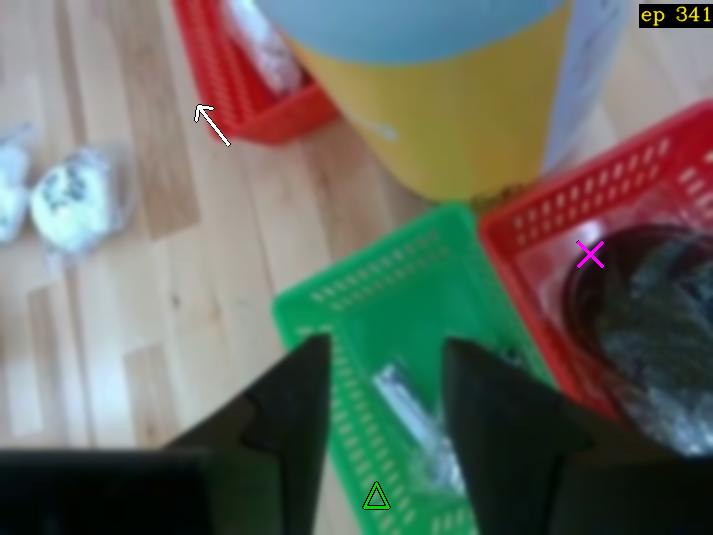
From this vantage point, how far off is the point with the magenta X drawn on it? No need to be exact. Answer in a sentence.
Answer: Measured from the camera, the point with the magenta X drawn on it is 25 cm away.
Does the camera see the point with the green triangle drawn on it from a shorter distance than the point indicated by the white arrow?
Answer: yes
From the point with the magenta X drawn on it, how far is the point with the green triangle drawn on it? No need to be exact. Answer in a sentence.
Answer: The distance of the point with the magenta X drawn on it from the point with the green triangle drawn on it is about 17 cm.
